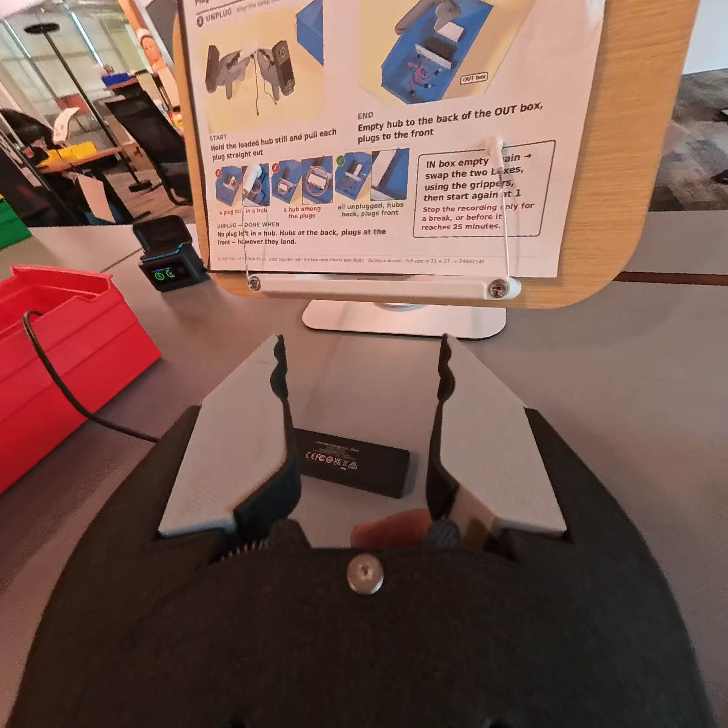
Query: between the spot at (544,355) and the spot at (114,122) which is further from camera
[1] the spot at (544,355)
[2] the spot at (114,122)
Result: 2
Query: The spot at (727,132) vs the spot at (526,235), which is nearer the lens?
[1] the spot at (727,132)
[2] the spot at (526,235)
Result: 2
Query: distance camera the spot at (664,187)
[1] 207.4 cm
[2] 356.4 cm
Result: 1
